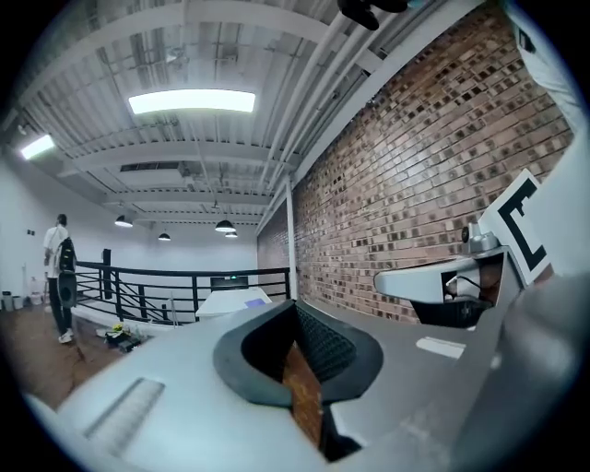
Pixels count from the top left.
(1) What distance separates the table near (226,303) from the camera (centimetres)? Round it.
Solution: Around 108 cm.
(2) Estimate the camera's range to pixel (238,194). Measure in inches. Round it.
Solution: Around 148 in.
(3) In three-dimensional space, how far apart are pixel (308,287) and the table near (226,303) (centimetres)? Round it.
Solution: Around 115 cm.
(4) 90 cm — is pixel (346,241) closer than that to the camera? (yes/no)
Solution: No.
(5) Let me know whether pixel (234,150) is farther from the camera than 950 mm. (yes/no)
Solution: Yes.
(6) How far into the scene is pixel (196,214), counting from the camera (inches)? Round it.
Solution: Around 193 in.
